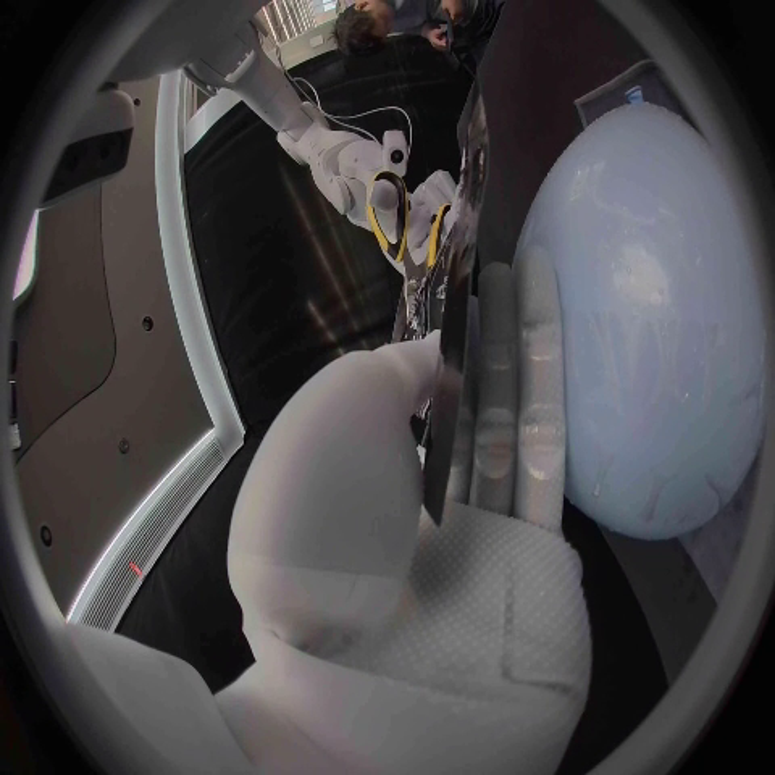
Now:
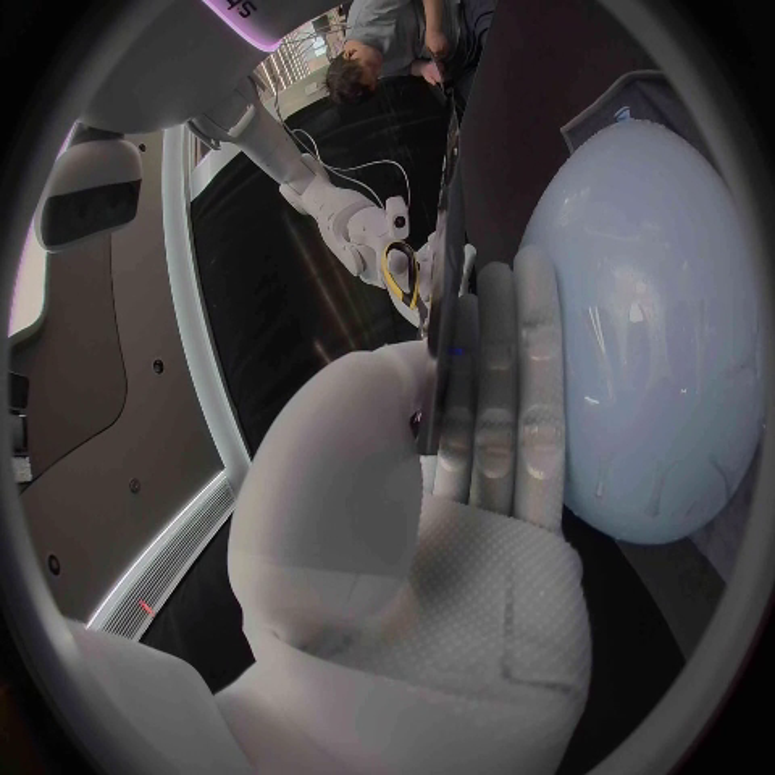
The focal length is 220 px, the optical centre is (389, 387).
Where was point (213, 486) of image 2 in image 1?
[203, 445]
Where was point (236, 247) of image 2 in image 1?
[230, 201]
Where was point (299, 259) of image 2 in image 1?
[295, 214]
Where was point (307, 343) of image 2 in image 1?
[300, 302]
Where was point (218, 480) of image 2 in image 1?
[208, 439]
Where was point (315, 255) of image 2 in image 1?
[311, 212]
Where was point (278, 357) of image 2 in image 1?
[270, 315]
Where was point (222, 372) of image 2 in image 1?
[212, 329]
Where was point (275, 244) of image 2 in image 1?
[270, 199]
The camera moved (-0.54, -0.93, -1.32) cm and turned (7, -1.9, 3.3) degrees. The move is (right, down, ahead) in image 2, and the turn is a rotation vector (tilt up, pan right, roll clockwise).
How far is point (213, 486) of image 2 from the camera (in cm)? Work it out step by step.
Same point in image 1: (203, 445)
Lens distortion: too large to triangulate
Depth by eye ≈ 104.5 cm
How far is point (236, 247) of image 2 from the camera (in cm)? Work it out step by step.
Same point in image 1: (230, 201)
Lens distortion: too large to triangulate
Depth by eye ≈ 100.9 cm
